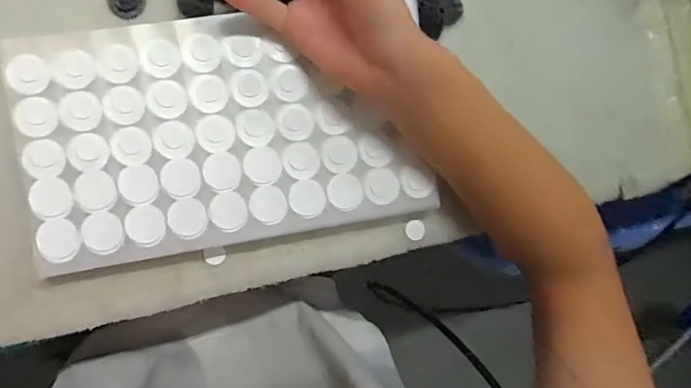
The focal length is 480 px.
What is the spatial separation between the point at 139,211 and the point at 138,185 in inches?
0.73

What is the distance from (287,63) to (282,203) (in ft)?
0.336

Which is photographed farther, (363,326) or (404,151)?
(363,326)

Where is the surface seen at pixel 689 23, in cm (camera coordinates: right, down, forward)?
(30.6, -15.2, 44.4)

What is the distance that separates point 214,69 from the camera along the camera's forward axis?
0.338 metres

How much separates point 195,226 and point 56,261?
9.5 cm

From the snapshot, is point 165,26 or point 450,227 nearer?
point 165,26

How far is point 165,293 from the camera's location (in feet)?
1.187

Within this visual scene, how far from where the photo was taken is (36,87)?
312 millimetres

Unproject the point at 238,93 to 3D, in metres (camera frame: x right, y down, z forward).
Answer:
(-0.077, -0.073, 0.342)

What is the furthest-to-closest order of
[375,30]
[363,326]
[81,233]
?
[363,326], [81,233], [375,30]

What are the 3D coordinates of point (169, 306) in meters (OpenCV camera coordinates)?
(-0.133, 0.085, 0.363)

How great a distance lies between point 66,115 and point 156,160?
67mm

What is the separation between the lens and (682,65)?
450 mm

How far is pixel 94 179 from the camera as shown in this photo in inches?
12.79

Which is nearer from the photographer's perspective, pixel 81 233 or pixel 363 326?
pixel 81 233

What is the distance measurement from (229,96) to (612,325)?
1.054ft

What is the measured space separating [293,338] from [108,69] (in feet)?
0.964

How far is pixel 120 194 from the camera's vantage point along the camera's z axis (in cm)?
32.9

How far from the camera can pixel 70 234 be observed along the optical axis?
0.323m

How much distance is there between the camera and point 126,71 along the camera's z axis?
1.067ft

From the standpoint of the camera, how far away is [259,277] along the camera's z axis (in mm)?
374

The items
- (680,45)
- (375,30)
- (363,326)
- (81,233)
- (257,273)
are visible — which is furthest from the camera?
(363,326)
